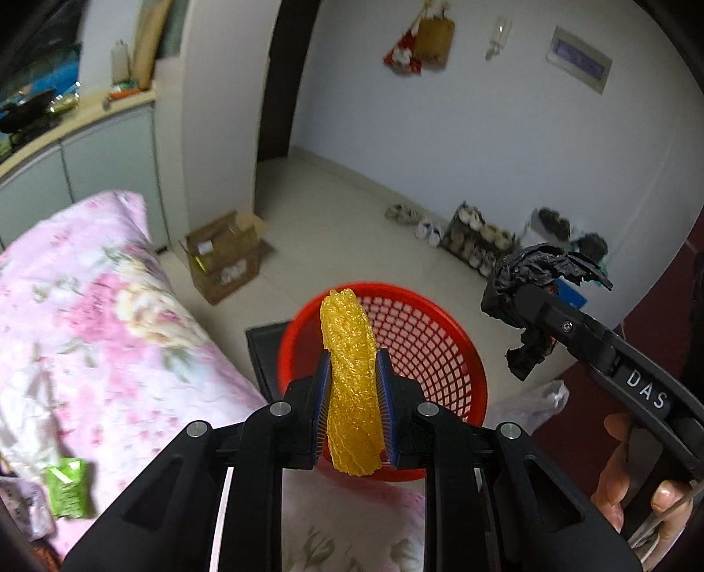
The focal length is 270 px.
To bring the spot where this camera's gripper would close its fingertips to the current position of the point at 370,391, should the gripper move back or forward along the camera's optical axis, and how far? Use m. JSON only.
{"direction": "back", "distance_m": 0.019}

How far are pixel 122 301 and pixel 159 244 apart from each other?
112.1cm

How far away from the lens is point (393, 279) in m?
1.346

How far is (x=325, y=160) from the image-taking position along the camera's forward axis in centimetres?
205.2

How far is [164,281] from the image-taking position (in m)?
0.238

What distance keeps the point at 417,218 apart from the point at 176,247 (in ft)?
4.749

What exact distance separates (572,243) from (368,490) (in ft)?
5.478

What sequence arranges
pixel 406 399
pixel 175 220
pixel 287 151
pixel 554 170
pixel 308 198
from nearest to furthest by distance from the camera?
pixel 406 399
pixel 175 220
pixel 554 170
pixel 308 198
pixel 287 151

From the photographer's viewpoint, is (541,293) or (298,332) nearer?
(541,293)

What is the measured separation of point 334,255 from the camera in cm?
136.3

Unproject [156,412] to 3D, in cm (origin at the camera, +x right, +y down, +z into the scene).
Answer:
(-13.4, 8.3, 13.7)

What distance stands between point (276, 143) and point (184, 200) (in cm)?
152.2

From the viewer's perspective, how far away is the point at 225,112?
2.204ft

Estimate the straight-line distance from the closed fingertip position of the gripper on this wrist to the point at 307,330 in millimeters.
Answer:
131

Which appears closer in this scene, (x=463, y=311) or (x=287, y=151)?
(x=463, y=311)

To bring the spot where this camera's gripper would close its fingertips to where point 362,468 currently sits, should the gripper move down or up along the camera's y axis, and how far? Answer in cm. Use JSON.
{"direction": "down", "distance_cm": 3.9}

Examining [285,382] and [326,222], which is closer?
[285,382]

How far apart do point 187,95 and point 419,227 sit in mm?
1460

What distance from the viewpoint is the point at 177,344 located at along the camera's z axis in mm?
182

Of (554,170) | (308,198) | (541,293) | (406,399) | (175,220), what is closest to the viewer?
(406,399)

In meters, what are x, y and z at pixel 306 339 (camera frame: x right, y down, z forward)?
(-0.043, 0.046, 0.257)

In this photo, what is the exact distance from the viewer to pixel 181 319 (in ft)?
0.679

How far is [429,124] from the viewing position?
145.9cm

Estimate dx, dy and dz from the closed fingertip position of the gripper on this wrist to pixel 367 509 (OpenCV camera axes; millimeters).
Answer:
(11, 114, 12)

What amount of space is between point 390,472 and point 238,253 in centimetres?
94.9

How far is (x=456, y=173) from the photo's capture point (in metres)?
1.561

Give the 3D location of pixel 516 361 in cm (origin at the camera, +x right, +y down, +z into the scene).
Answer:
(10.6, 4.4, 14.8)
